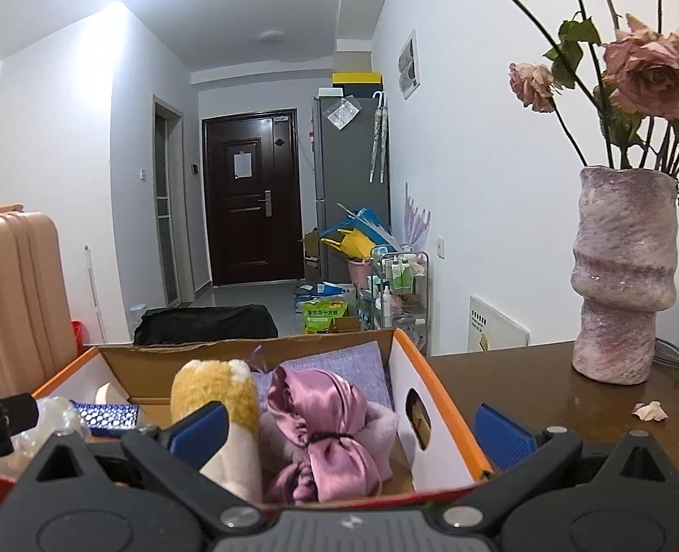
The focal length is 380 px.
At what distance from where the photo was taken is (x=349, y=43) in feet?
10.53

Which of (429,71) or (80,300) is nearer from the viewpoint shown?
(429,71)

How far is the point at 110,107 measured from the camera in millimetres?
2155

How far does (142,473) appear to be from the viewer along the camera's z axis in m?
0.07

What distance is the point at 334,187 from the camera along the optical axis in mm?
2856

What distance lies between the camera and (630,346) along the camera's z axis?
325 mm

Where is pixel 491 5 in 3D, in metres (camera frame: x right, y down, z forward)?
(0.467, -0.885, 0.915)

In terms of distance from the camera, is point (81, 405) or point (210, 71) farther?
point (210, 71)

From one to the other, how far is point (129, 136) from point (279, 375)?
3053mm

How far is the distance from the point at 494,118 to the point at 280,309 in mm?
2833

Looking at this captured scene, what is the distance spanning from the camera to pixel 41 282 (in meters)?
0.36

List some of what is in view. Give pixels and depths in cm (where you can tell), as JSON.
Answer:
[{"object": "dark wooden worktop", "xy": [531, 382], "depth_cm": 37.5}, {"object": "mauve vase", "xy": [623, 280], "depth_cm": 31.2}, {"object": "cardboard box", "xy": [447, 440], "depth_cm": 20.3}, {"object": "lilac cloth", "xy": [347, 366]}, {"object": "yellow-and-white plush", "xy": [206, 386], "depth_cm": 21.0}]

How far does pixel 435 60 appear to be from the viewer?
1.53 metres

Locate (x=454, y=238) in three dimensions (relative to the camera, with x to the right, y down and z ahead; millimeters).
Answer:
(482, -165, 1550)

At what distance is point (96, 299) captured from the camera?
2383 mm

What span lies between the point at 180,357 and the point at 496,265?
1.06 m

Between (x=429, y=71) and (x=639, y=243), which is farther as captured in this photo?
(x=429, y=71)

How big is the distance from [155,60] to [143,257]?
6.197 feet
